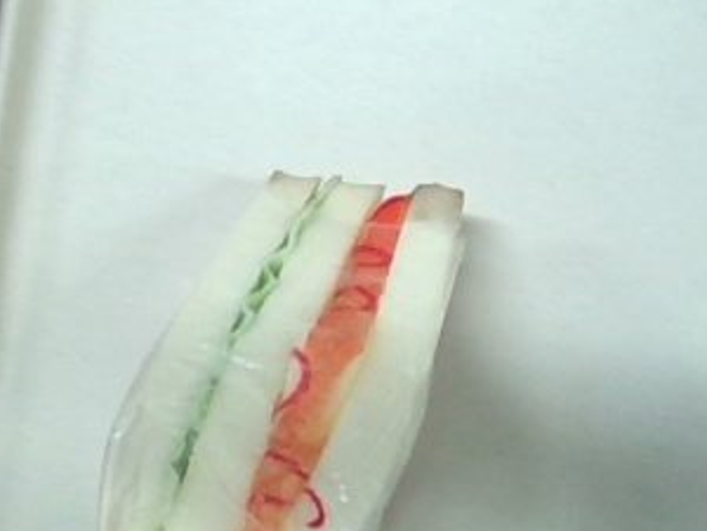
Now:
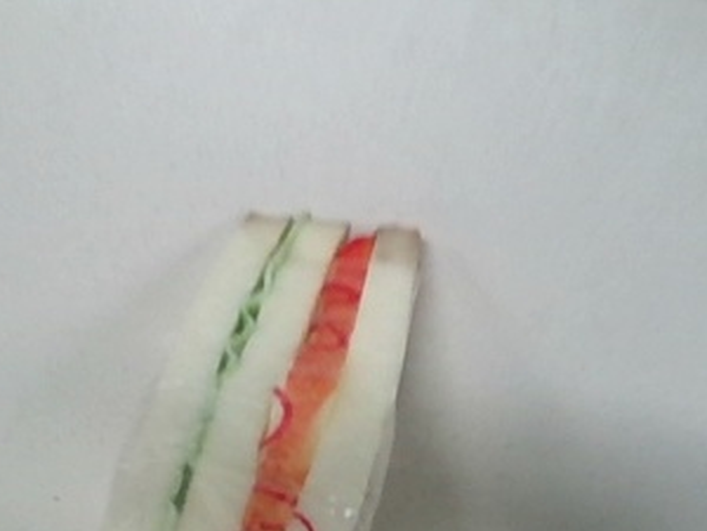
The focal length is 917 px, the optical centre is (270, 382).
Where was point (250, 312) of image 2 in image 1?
moved
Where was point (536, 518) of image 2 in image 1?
[697, 493]
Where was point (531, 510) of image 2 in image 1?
[692, 486]
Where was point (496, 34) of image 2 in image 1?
out of view
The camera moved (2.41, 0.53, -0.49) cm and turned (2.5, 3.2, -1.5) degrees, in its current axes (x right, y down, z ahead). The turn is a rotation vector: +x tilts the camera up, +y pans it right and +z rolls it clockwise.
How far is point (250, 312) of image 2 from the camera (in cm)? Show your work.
Same point in image 1: it moved, so can't triangulate
Depth by eye ≈ 20.1 cm
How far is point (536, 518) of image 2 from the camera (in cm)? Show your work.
Same point in image 1: (697, 493)
Lens distortion: small
Without the rotation = (697, 493) rotated by (-2.5, -3.2, 1.5) degrees = (635, 541)
Parallax in x = 635 - 536 = 99 px
Pixels from centre = 635 - 270 = 365 px
Depth = (focal length * move right - pixels from centre * move ahead) / parallax = (917 * 2.41 - 365 * (-0.49)) / 99 = (2209.97 - (-178.85)) / 99 = 2388.82 / 99 = 24.1 cm
